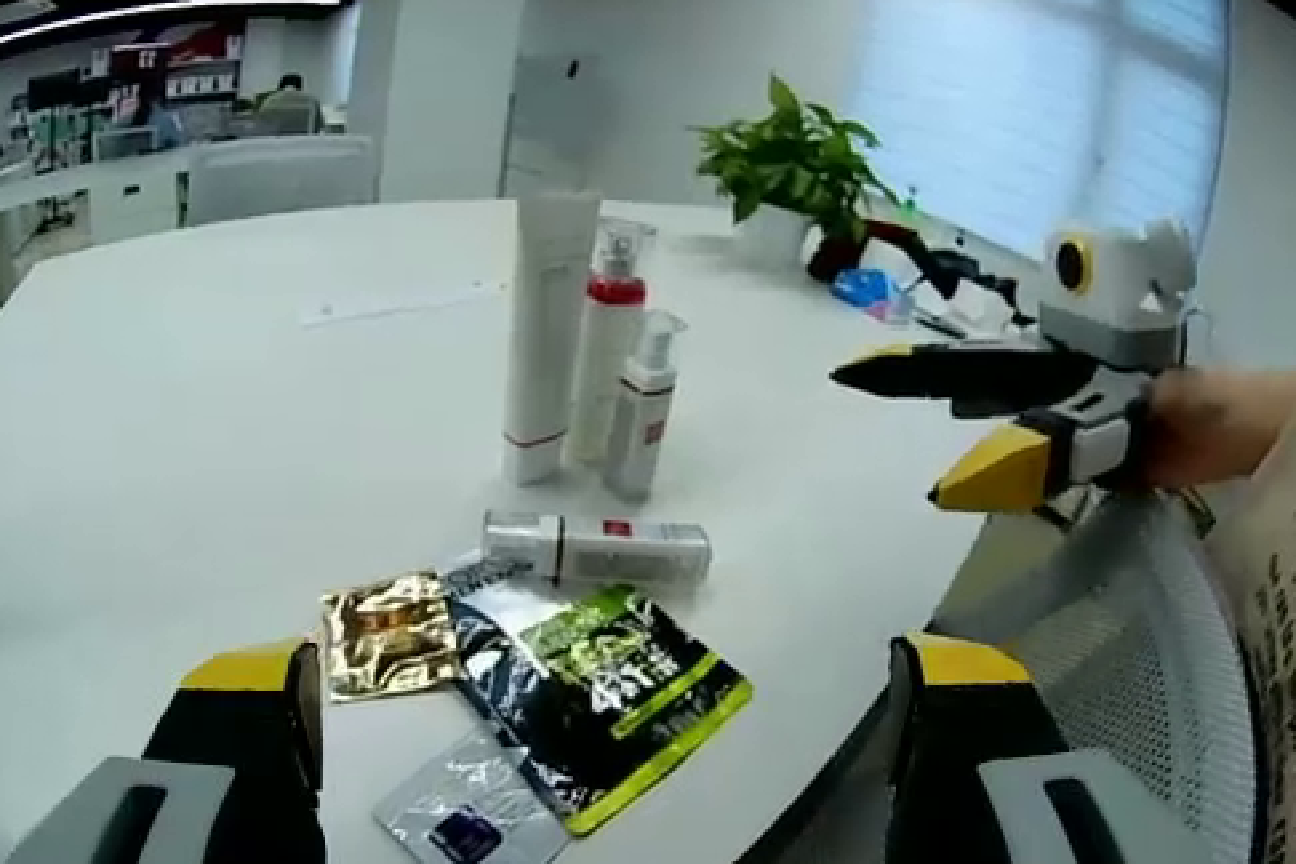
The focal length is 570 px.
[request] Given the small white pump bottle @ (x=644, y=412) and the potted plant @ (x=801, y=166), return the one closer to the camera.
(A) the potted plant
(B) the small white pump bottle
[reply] B
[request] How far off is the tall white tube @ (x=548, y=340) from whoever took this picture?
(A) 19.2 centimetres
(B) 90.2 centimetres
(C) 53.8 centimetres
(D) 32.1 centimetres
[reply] D
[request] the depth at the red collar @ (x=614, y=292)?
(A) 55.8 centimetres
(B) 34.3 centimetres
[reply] B
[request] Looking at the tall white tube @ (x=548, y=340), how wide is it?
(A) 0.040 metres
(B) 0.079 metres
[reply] A
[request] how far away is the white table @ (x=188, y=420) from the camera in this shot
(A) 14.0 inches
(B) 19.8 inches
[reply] A
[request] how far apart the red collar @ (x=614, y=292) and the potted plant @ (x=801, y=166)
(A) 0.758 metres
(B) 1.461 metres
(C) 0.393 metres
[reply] A
